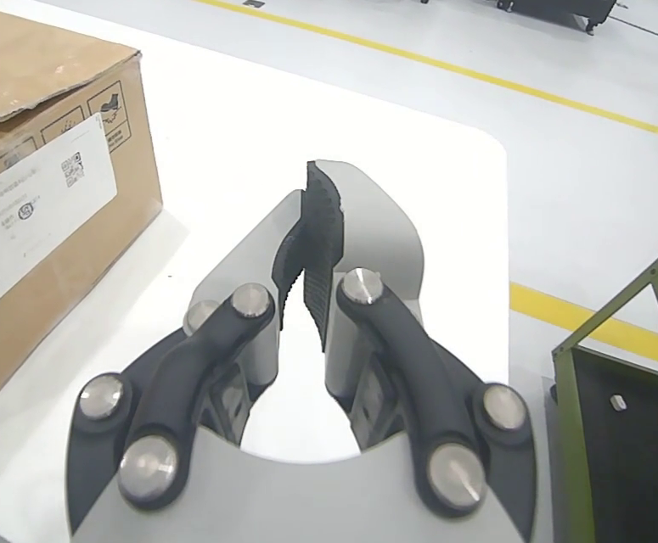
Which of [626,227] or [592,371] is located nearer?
[592,371]

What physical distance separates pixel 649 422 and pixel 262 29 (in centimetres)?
230.5

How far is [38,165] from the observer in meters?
0.228

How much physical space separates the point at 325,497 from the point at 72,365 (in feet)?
0.984

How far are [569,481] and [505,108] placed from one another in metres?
1.743

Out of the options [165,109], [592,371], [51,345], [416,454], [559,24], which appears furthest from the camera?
[559,24]

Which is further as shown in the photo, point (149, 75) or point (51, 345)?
point (149, 75)

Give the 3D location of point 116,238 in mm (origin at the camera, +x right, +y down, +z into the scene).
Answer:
(-182, -26, 336)

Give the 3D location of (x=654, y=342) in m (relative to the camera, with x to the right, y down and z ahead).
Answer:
(1.031, 0.231, 1.343)

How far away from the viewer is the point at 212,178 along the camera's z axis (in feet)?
1.418

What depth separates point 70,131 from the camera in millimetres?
240

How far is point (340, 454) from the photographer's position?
0.302 meters

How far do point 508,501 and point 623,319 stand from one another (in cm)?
161.8

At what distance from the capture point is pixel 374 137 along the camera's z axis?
1.726 feet

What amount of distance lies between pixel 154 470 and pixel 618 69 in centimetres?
354.7

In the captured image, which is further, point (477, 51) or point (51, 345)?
point (477, 51)

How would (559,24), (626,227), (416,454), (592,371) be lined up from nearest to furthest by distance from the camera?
(416,454) < (592,371) < (626,227) < (559,24)

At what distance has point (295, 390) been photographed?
0.321 meters

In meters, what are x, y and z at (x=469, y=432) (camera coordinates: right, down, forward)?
(0.023, 0.027, 0.073)

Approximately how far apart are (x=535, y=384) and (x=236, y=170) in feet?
3.562

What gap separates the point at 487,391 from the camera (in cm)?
8.0

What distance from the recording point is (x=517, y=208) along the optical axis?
1.595m

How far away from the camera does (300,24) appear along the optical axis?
2.201 metres
